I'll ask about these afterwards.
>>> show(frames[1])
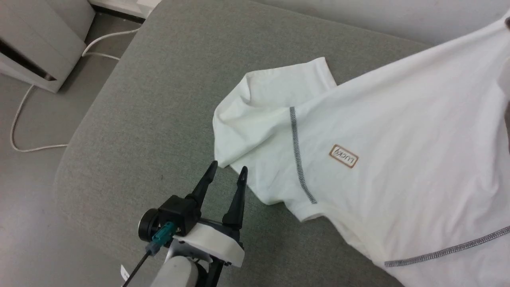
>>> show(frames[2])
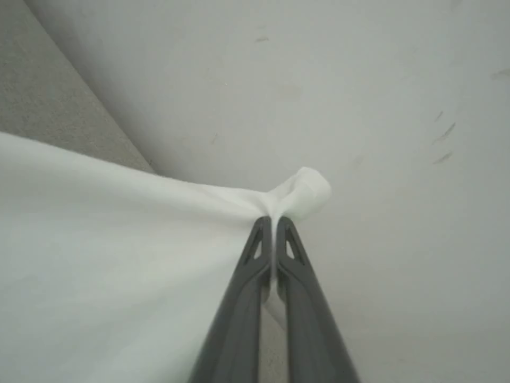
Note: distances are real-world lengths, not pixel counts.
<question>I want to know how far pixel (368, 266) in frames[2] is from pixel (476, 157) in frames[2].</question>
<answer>approximately 15.3 centimetres</answer>
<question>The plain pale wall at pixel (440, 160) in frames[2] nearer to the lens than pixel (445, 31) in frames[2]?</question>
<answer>no</answer>
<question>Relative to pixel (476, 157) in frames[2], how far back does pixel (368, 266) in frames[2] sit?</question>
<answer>approximately 9.5 centimetres</answer>
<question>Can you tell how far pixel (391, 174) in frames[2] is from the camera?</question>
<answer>approximately 23.3 centimetres</answer>
